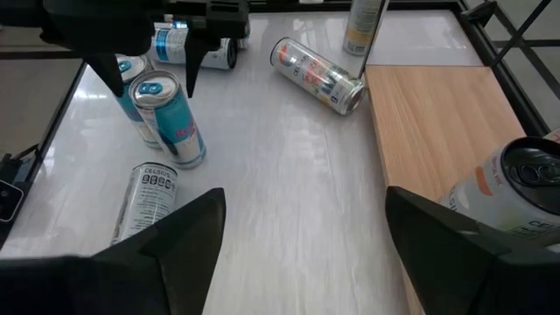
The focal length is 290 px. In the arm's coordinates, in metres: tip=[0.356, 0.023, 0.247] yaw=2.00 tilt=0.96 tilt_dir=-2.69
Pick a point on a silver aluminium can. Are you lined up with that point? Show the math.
Silver aluminium can: pixel (359, 20)
Going straight down, the gripper lands at: (293, 300)
Error right in the image ≈ 0.115 m
Error up in the image ≈ 0.400 m
Image right, in the arm's axes = (cos(yaw), sin(yaw)) = (cos(2.00), sin(2.00)) = (-0.416, 0.909)
Image up, in the arm's axes = (-sin(yaw), cos(yaw)) = (-0.909, -0.416)
Move = error right × image right + error up × image up = 0.115 × (-0.416, 0.909) + 0.400 × (-0.909, -0.416) = (-0.411, -0.062) m
Goal = tip + move = (0.356, 0.023) + (-0.411, -0.062) = (-0.055, -0.039) m
Length of the move = √((-0.411)² + (-0.062)²) = 0.416 m
Lined up (within 0.02 m)? 0.416 ≥ 0.02, so no
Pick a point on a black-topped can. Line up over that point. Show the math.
Black-topped can: pixel (506, 196)
Going straight down, the gripper lands at: (293, 300)
Error right in the image ≈ 0.127 m
Error up in the image ≈ 0.032 m
Image right, in the arm's axes = (cos(yaw), sin(yaw)) = (cos(2.00), sin(2.00)) = (-0.416, 0.909)
Image up, in the arm's axes = (-sin(yaw), cos(yaw)) = (-0.909, -0.416)
Move = error right × image right + error up × image up = 0.127 × (-0.416, 0.909) + 0.032 × (-0.909, -0.416) = (-0.082, 0.102) m
Goal = tip + move = (0.356, 0.023) + (-0.082, 0.102) = (0.274, 0.125) m
Length of the move = √((-0.082)² + 0.102²) = 0.131 m
Lined up already (within 0.02 m)? 0.131 ≥ 0.02, so no
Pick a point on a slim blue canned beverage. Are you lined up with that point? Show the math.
Slim blue canned beverage: pixel (135, 66)
Going straight down, the gripper lands at: (293, 300)
Error right in the image ≈ -0.175 m
Error up in the image ≈ 0.214 m
Image right, in the arm's axes = (cos(yaw), sin(yaw)) = (cos(2.00), sin(2.00)) = (-0.416, 0.909)
Image up, in the arm's axes = (-sin(yaw), cos(yaw)) = (-0.909, -0.416)
Move = error right × image right + error up × image up = -0.175 × (-0.416, 0.909) + 0.214 × (-0.909, -0.416) = (-0.122, -0.248) m
Goal = tip + move = (0.356, 0.023) + (-0.122, -0.248) = (0.234, -0.225) m
Length of the move = √((-0.122)² + (-0.248)²) = 0.276 m
Lined up (within 0.02 m)? 0.276 ≥ 0.02, so no
